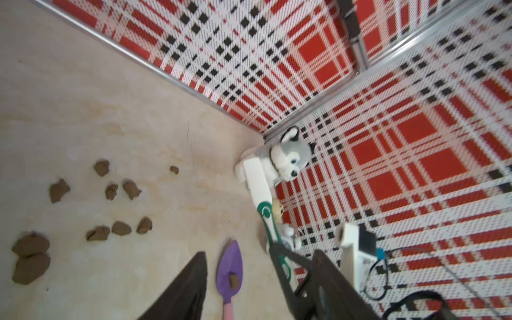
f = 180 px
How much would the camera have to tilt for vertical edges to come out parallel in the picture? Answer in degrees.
31°
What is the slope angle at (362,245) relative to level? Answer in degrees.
48°
